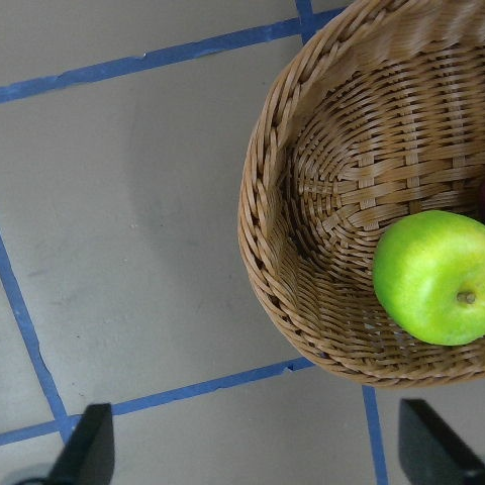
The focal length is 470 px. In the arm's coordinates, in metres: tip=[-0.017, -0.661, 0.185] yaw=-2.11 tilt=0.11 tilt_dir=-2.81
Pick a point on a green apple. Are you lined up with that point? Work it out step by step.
Green apple: pixel (445, 277)
Where the gripper would land: (214, 277)
Error right in the image ≈ 0.129 m
Error up in the image ≈ 0.014 m
Image right, in the arm's axes = (cos(yaw), sin(yaw)) = (cos(-2.11), sin(-2.11)) = (-0.513, -0.858)
Image up, in the arm's axes = (-sin(yaw), cos(yaw)) = (0.858, -0.513)
Move = error right * image right + error up * image up = 0.129 * (-0.513, -0.858) + 0.014 * (0.858, -0.513) = (-0.054, -0.118) m
New position = tip + move = (-0.017, -0.661) + (-0.054, -0.118) = (-0.071, -0.779) m
Distance to move = sqrt((-0.054)^2 + (-0.118)^2) = 0.130 m
Lined up (within 0.02 m)? 0.130 >= 0.02, so no
